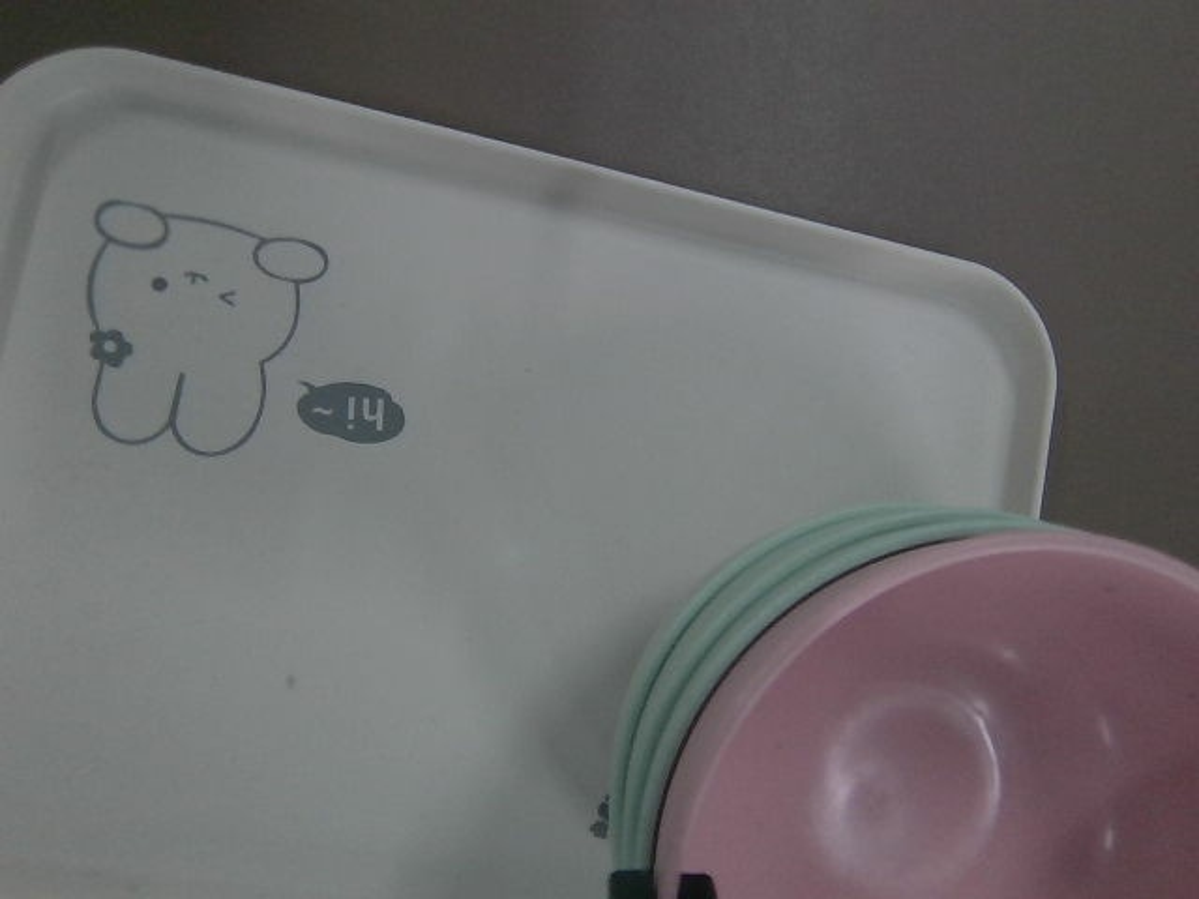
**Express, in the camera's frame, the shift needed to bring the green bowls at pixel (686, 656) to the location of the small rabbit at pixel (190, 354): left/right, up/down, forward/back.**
left by 12.9 cm; up by 7.4 cm; forward by 2.4 cm

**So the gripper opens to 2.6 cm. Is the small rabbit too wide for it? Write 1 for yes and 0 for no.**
1

